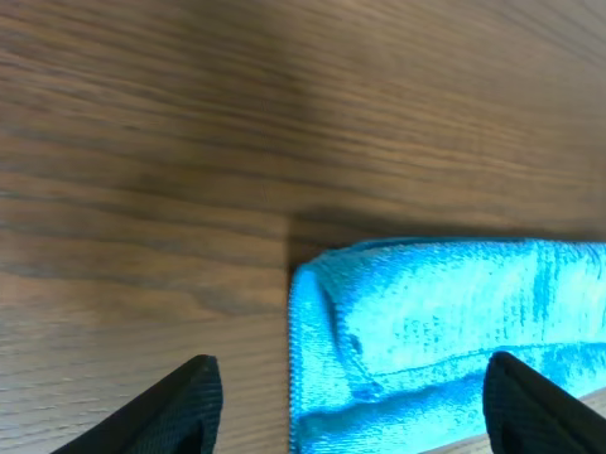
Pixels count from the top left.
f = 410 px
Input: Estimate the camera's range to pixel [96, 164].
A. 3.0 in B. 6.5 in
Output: B
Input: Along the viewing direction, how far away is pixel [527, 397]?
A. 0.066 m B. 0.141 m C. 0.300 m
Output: A
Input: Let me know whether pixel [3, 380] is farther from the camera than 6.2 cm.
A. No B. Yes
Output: B
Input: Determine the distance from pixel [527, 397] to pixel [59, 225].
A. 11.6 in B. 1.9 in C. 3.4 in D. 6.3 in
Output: D
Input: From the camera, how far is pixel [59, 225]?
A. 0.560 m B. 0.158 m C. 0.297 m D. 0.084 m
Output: B
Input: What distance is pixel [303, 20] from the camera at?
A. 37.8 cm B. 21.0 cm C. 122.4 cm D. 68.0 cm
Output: B
